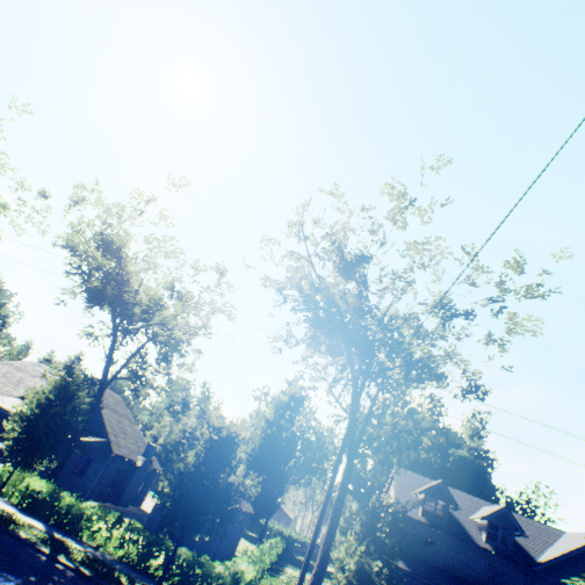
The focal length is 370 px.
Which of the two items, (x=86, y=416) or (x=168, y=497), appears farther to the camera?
(x=86, y=416)

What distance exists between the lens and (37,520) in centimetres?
1633

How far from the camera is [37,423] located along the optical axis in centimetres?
1603

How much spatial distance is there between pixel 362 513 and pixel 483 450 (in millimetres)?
60590

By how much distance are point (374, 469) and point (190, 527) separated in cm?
6604

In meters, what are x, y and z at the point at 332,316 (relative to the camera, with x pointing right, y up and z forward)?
(2.30, -1.39, 21.08)

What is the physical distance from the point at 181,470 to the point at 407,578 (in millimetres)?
22743

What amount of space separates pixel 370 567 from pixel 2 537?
13362mm

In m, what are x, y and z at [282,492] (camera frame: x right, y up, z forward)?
(-1.50, -31.37, 56.81)

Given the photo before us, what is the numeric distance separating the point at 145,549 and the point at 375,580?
1101 centimetres

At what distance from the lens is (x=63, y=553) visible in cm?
1377

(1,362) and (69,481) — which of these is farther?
(1,362)

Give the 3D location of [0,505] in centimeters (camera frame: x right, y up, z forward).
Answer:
(-1283, -939, 1609)

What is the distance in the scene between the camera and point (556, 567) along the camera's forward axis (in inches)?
1054

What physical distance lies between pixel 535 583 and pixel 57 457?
33179mm

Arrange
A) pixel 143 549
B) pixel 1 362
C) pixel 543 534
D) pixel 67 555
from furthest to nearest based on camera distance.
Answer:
pixel 1 362, pixel 543 534, pixel 143 549, pixel 67 555

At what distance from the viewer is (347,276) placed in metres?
20.5

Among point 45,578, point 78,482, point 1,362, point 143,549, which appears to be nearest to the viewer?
point 45,578

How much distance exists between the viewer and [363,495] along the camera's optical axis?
70446 millimetres

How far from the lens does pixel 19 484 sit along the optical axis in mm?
17759

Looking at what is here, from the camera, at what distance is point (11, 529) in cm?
1377

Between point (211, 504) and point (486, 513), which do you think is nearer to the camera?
point (211, 504)

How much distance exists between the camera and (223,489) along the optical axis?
1444cm
